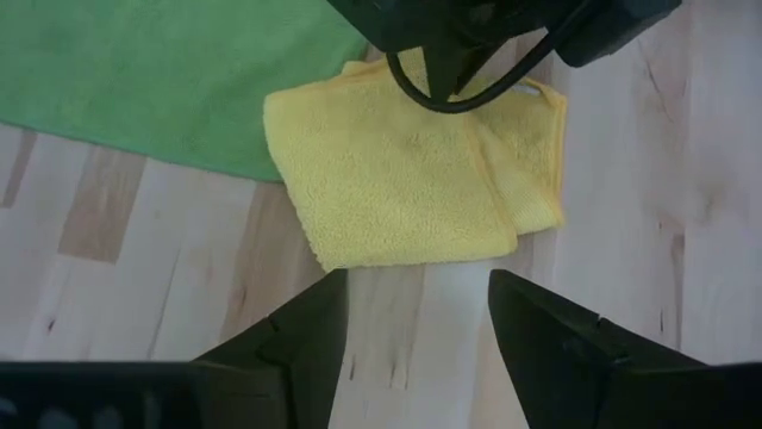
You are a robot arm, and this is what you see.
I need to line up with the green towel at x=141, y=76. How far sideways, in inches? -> left by 7.9 inches
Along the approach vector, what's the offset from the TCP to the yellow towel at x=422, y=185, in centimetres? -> 17.0 centimetres
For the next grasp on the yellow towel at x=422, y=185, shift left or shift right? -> right
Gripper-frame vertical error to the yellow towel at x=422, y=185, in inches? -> down by 0.8 inches
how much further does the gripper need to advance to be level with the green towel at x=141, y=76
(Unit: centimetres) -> 22.1 centimetres
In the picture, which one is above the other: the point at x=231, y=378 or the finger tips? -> the finger tips
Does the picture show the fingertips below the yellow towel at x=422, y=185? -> yes
